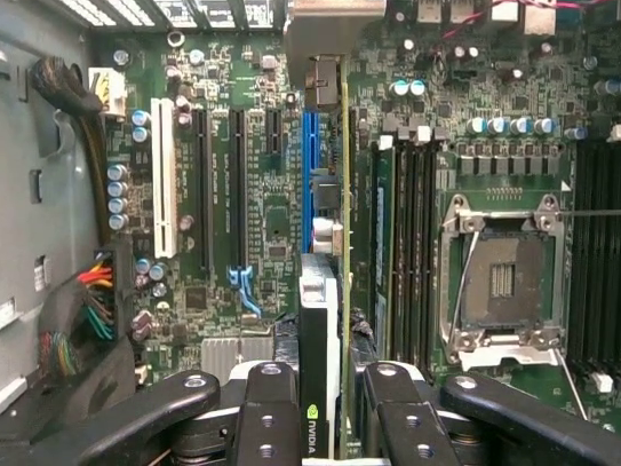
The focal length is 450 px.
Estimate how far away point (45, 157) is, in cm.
20.3
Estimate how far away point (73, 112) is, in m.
0.197
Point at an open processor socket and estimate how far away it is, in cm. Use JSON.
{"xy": [503, 277], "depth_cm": 26.9}
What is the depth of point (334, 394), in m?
0.128
